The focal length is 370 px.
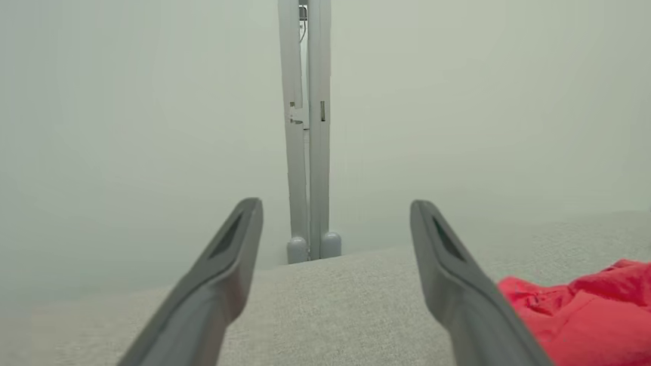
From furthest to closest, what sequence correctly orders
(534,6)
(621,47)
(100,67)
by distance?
(621,47), (534,6), (100,67)

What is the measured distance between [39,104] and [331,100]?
1.450 feet

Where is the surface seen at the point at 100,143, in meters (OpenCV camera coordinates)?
(-0.350, -0.061, 0.565)

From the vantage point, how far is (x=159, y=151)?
1.947 ft

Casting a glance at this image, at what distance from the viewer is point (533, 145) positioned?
0.796m

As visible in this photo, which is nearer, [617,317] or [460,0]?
[617,317]

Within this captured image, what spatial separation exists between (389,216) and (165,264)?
44.4 cm

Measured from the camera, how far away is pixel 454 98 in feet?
2.300

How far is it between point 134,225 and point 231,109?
0.859ft

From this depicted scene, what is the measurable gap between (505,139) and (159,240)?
0.706 meters

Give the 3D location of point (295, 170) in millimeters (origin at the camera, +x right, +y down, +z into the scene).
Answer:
(-54, -23, 672)

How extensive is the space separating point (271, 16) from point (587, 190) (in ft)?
2.753

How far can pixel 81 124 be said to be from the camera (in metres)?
0.547

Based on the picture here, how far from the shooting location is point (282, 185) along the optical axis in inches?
26.50

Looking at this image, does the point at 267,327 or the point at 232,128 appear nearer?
the point at 267,327

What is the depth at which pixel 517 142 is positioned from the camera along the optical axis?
0.781m

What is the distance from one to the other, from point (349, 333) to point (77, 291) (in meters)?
0.569

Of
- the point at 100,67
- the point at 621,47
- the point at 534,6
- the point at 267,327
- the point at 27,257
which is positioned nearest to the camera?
the point at 267,327

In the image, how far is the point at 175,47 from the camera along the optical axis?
1.791ft

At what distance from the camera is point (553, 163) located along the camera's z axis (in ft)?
2.724

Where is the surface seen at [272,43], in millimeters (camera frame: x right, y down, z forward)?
(-83, -220, 581)

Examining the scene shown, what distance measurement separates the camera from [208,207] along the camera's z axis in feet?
2.130
